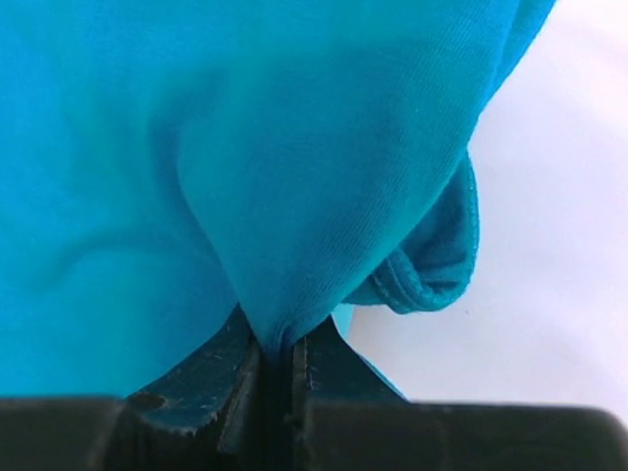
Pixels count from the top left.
Q1. So which is further, the teal t-shirt at column 222, row 144 or the spot at pixel column 500, row 392? Answer in a sentence.
A1. That would be the spot at pixel column 500, row 392.

Q2. how far the teal t-shirt at column 222, row 144 from the spot at pixel column 128, row 129
In metres, please. Answer in a sentence.
A2. That's roughly 0.039 metres.

Q3. How far is the spot at pixel column 19, row 206 from me, looking through this camera? In metres, please. Tell me briefly.
A3. 0.181 metres or so.

Q4. is the spot at pixel column 581, row 338 more distant from the lens than the spot at pixel column 357, row 36
(Y/N)
A4. Y

Q5. For this image, is the spot at pixel column 128, row 129 less than 0.2 metres away from the camera? (Y/N)
A5. Y

Q6. checking depth order, the spot at pixel column 214, row 345 or the spot at pixel column 237, row 42 nearer the camera? Answer in a sentence.
A6. Pretty sure it's the spot at pixel column 214, row 345.

